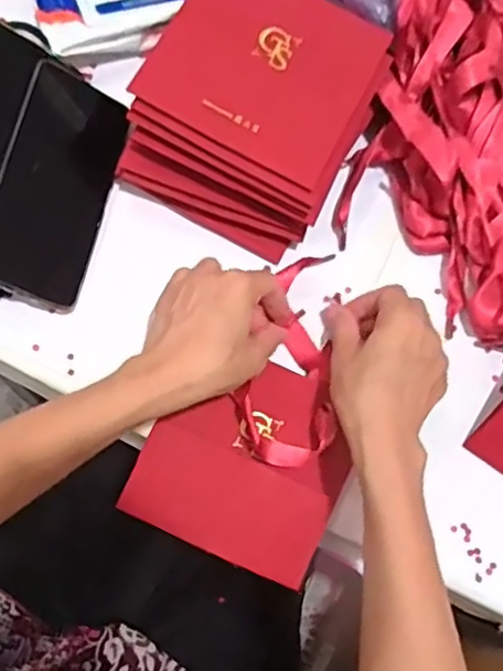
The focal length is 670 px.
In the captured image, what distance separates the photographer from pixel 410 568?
37.4cm

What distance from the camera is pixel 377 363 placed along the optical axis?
423mm

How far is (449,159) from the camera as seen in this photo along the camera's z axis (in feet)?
1.639

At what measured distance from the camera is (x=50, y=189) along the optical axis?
517mm

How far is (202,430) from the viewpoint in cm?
46.6

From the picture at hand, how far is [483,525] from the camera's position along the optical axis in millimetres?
484

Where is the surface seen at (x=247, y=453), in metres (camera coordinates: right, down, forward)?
(-0.003, 0.083, 0.465)

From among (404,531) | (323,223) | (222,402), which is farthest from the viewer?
(323,223)

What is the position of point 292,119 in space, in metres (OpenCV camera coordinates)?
(0.027, -0.145, 0.476)

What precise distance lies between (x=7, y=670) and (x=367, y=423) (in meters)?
0.329

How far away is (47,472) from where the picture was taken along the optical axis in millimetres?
355

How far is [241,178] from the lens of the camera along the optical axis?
19.07 inches

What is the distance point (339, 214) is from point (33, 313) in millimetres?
239

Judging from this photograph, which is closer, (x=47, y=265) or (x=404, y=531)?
(x=404, y=531)

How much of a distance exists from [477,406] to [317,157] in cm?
21.6

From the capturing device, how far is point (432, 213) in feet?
1.704

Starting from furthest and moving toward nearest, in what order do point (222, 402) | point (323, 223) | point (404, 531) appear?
1. point (323, 223)
2. point (222, 402)
3. point (404, 531)

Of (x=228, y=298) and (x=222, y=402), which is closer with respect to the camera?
(x=228, y=298)

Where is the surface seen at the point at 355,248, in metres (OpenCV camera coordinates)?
(0.079, -0.065, 0.530)

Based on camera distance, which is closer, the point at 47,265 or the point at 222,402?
the point at 222,402

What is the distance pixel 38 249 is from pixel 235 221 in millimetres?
154

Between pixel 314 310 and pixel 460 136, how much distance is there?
166 millimetres

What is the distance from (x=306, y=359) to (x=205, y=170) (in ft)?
0.500
